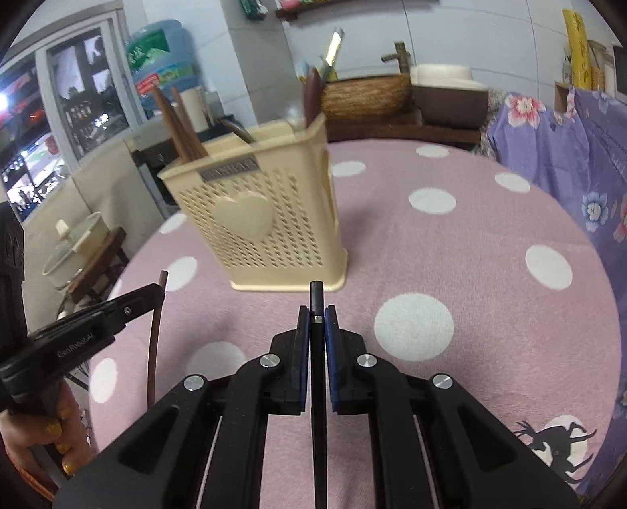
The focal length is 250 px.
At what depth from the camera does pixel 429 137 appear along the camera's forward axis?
0.592 metres

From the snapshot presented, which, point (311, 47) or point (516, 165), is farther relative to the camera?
point (311, 47)

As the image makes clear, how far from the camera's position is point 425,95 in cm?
51.6

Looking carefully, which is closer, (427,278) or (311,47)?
(427,278)

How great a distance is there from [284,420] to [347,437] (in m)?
0.051

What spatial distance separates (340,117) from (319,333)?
2.629ft

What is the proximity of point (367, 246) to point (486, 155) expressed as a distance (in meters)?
0.566

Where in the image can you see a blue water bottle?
[164,61]

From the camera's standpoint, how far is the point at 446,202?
0.310 meters

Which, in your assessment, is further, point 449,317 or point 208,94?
point 208,94

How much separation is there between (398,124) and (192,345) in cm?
73.8

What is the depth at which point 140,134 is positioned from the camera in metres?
0.744

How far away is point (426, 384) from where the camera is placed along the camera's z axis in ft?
0.213

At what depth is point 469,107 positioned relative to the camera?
470 mm

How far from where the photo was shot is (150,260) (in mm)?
388

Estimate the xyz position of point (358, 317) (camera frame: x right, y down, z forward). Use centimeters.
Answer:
(4.1, 5.8, 21.6)

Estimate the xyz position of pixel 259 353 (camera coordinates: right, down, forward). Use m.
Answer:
(-0.049, 0.092, 0.210)

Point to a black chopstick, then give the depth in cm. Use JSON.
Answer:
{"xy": [318, 377], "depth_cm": 10.9}

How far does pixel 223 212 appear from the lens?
0.639 feet
